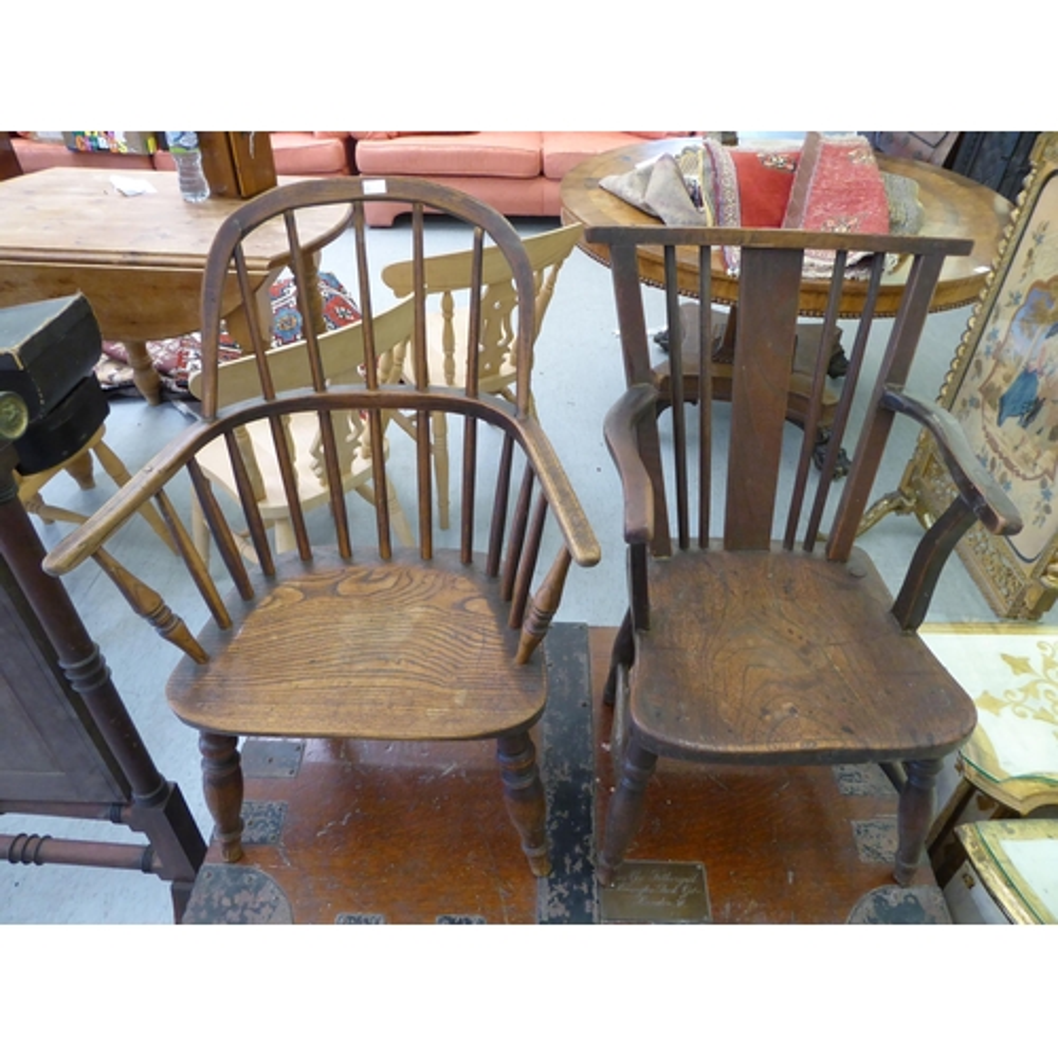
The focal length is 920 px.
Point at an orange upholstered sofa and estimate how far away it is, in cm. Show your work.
Pixel: (405, 151)
Endpoints: (17, 157), (684, 132)
Size in the image = sqrt((684 - 17)^2 + (157 - 132)^2) = 667 px
Physical size ≈ 184.9 cm
Depth = focal length * physical size / size in the image = 920 * 184.9 / 667 = 255.0 cm
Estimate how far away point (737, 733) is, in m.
0.924
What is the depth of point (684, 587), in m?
1.047
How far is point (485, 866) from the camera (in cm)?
103.3
